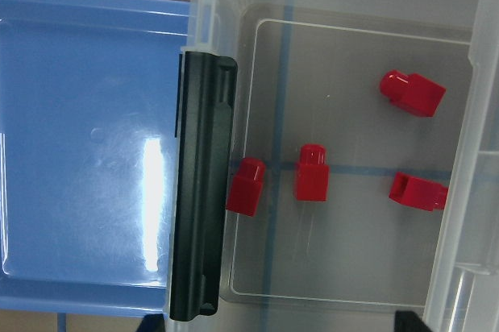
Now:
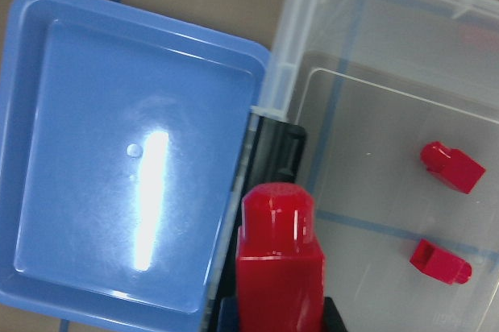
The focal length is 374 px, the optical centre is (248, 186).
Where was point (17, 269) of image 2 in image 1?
[5, 272]
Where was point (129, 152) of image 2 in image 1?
[93, 138]
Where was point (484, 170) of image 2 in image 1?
[444, 89]
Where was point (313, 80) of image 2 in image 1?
[262, 32]
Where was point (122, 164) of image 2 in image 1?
[88, 151]
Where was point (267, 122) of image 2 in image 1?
[193, 56]
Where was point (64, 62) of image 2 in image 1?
[13, 59]
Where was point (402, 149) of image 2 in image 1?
[361, 87]
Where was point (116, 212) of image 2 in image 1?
[91, 199]
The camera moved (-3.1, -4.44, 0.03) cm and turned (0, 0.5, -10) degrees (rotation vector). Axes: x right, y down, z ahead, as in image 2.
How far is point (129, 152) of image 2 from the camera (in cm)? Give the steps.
Same point in image 1: (93, 138)
Lens distortion: small
Corrected for the turn = (93, 138) rotated by (0, -0.5, 10) degrees = (100, 111)
Parallax in y = 111 - 152 = -41 px
Pixels from centre = 111 - 186 = -75 px
Depth = (focal length × move down - pixels from centre × move ahead) / parallax = (374 × (-4.44) - (-75) × 0.03) / (-41) = (-1660.56 - (-2.25)) / (-41) = -1658.31 / (-41) = 40.4 cm
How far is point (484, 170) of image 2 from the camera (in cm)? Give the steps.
Same point in image 1: (444, 89)
Lens distortion: small
Corrected for the turn = (444, 89) rotated by (0, -0.5, 10) degrees = (454, 125)
Parallax in y = 125 - 170 = -45 px
Pixels from centre = 125 - 186 = -61 px
Depth = (focal length × move down - pixels from centre × move ahead) / parallax = (374 × (-4.44) - (-61) × 0.03) / (-45) = (-1660.56 - (-1.83)) / (-45) = -1658.73 / (-45) = 36.9 cm
